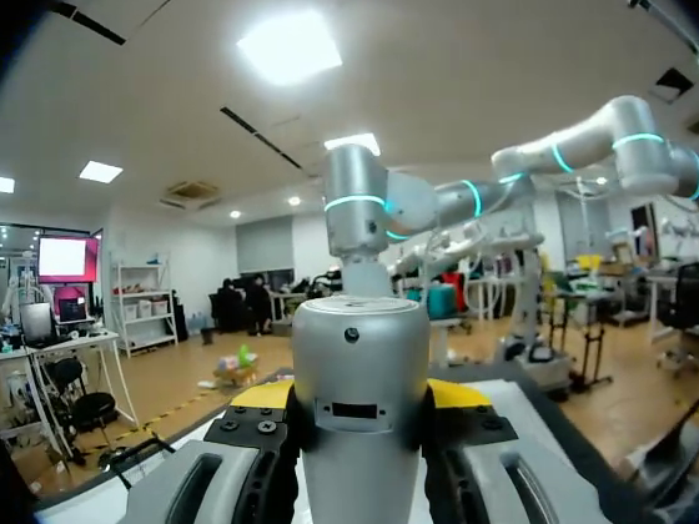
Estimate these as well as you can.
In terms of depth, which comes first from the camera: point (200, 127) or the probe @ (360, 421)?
the probe @ (360, 421)
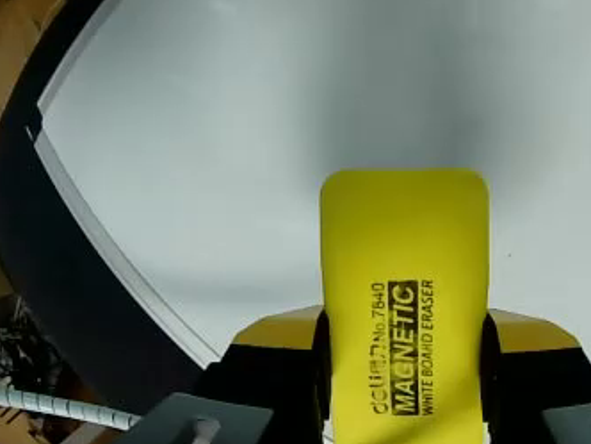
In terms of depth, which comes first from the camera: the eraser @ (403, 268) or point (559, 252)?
the eraser @ (403, 268)
